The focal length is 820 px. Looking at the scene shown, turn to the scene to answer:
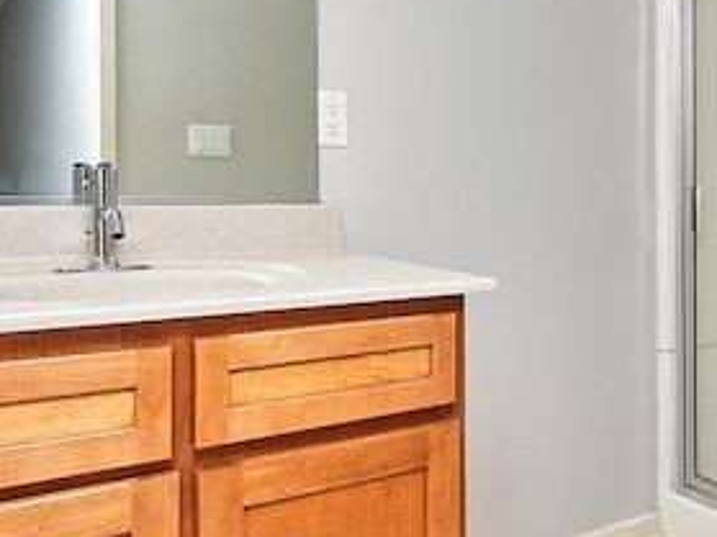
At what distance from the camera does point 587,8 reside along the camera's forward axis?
6.66 ft

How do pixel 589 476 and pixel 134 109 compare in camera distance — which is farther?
pixel 589 476

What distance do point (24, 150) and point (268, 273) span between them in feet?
1.64

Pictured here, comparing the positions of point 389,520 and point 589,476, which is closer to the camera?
point 389,520

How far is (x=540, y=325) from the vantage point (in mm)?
2055

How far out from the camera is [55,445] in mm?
984

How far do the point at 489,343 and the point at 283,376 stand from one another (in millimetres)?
961

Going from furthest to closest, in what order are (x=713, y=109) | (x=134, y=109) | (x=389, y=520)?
(x=713, y=109), (x=134, y=109), (x=389, y=520)

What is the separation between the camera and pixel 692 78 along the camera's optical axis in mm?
2121

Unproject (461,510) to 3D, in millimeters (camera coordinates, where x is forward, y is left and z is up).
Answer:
(1270, -156, -355)

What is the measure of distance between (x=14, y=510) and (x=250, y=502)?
0.28 metres

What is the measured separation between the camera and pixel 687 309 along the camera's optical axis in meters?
2.21

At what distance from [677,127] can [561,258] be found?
0.51 m

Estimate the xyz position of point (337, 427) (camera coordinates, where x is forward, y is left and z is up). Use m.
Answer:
(1.17, 0.03, -0.21)

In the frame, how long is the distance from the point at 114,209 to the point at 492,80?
3.03 ft

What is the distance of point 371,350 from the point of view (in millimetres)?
1177

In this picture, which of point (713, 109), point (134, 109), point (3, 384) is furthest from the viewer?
point (713, 109)

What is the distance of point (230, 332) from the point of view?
3.50ft

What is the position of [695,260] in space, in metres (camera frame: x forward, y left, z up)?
(2.18, -0.91, 0.02)

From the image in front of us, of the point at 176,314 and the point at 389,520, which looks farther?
the point at 389,520

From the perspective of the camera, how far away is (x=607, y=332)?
7.12 ft

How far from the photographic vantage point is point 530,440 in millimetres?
2074

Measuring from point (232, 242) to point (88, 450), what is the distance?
684 millimetres
